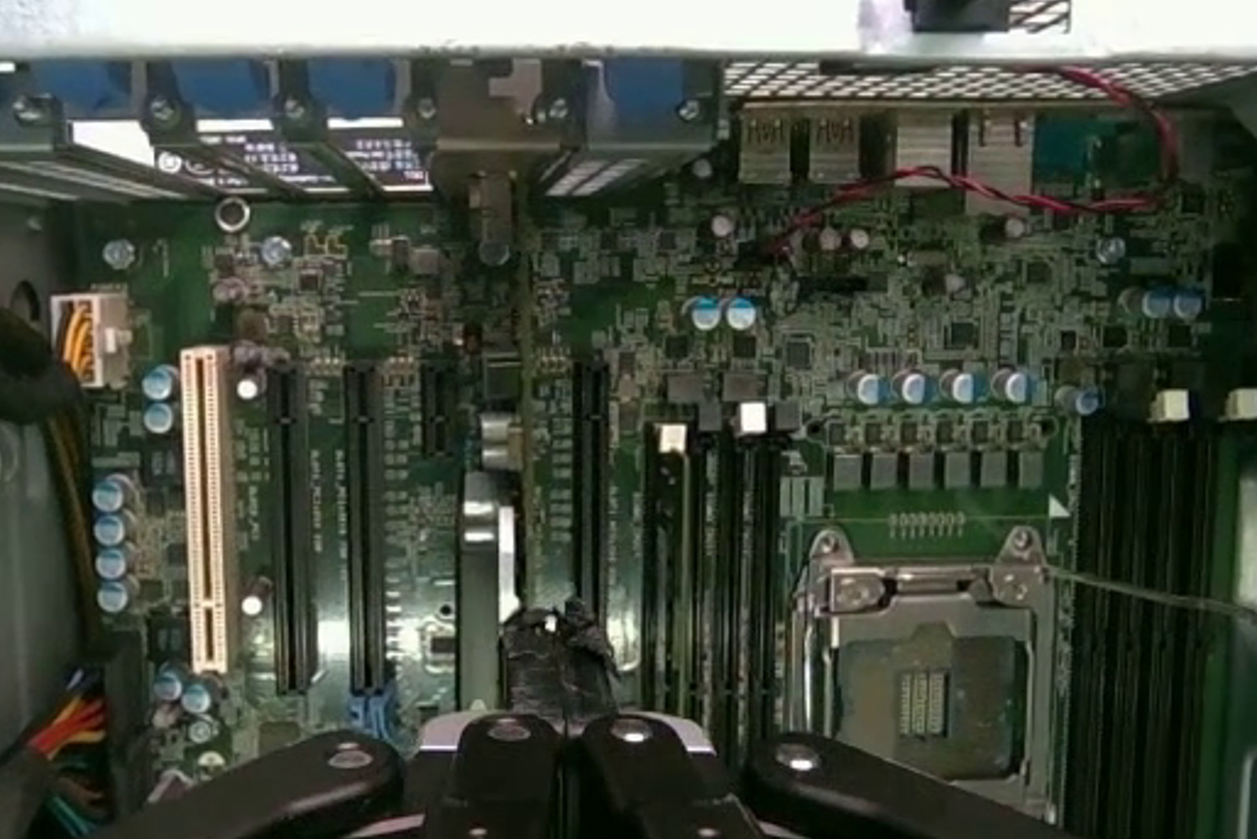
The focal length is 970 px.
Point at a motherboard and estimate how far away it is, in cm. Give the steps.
Location: (727, 421)
Endpoints: (91, 426), (1086, 471)
Size in the image = √((1086 - 91)² + (471 - 426)²) = 996 px
Actual size ≈ 27.6 cm
Distance from the camera = focal length · actual size / size in the image = 970 · 27.6 / 996 = 26.9 cm
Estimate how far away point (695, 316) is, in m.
0.26
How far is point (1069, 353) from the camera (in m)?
0.27
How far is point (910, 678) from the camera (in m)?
0.27
